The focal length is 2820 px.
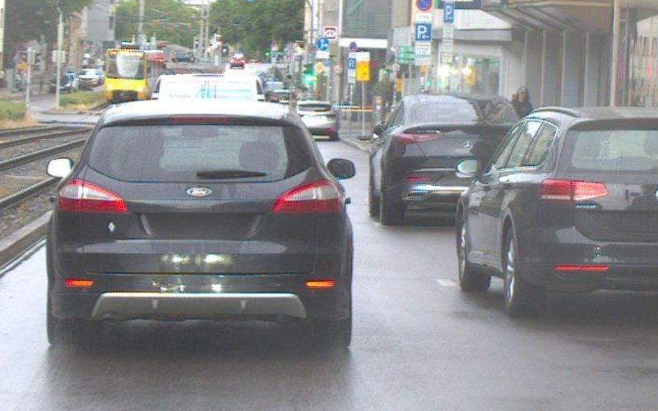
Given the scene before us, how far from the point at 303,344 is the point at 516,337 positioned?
229 cm

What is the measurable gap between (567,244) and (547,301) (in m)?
0.69

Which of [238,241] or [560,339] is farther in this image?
[560,339]

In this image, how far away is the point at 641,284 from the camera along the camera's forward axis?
1917 cm

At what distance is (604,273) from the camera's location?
18813 millimetres

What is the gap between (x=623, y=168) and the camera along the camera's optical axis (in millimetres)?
18891

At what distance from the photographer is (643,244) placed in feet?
61.7

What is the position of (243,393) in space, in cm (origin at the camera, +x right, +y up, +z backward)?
(-43, -94, -1417)

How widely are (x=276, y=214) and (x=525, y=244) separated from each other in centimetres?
389

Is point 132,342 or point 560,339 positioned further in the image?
point 560,339

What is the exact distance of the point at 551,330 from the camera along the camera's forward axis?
18349mm

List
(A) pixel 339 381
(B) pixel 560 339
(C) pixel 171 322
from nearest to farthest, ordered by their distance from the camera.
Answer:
(A) pixel 339 381 < (C) pixel 171 322 < (B) pixel 560 339

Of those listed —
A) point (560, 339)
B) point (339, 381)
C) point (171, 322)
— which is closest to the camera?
point (339, 381)

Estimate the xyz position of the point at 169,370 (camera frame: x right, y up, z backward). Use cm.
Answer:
(-88, -90, -1555)

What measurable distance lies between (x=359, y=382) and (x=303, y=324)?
0.77m

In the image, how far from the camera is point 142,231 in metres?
15.5

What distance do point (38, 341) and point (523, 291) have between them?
4.64 metres

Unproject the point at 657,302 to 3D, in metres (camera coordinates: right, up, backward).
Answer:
(2.16, -0.63, -18.78)

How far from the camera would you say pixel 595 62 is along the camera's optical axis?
5264 centimetres

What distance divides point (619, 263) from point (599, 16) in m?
31.3

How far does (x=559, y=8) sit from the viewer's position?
5329cm

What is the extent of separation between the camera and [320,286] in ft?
50.9
